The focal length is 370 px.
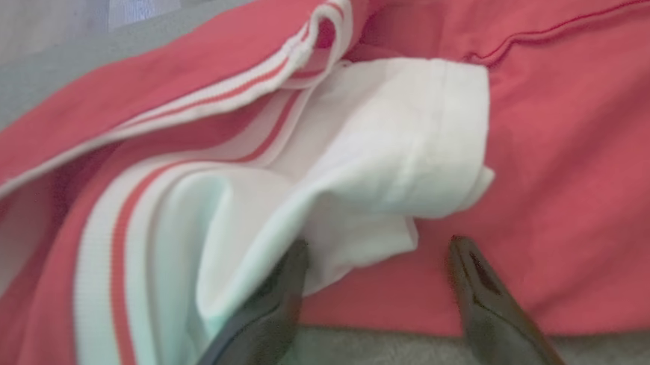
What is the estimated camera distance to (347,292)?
94 mm

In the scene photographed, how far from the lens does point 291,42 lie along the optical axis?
104 mm

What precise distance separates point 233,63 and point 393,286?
0.077 metres

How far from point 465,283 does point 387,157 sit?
0.035m

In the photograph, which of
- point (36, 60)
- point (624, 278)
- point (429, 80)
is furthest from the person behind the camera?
point (36, 60)

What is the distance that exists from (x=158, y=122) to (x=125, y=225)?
30 millimetres

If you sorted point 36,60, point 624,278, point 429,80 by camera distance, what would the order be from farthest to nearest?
1. point 36,60
2. point 429,80
3. point 624,278

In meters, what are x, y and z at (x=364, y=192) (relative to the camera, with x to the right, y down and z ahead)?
(0.009, 0.002, 0.078)

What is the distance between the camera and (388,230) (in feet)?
0.295

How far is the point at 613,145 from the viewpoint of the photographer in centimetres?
8.9

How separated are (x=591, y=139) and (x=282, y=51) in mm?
88

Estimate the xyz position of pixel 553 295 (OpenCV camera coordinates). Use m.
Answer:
(0.053, 0.026, 0.077)

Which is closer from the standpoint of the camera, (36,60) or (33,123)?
(33,123)

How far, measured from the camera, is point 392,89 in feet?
0.329

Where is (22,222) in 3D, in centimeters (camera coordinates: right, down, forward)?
(-7.2, 1.0, 9.4)

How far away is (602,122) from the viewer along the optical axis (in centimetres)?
9.3

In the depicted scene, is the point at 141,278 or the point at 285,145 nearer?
the point at 141,278

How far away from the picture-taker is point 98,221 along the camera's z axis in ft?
0.263

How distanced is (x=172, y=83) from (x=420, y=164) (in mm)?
76

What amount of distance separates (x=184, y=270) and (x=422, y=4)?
13.3 cm

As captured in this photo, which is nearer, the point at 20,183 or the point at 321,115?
the point at 20,183

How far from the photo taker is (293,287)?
0.275ft

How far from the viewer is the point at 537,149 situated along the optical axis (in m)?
0.095
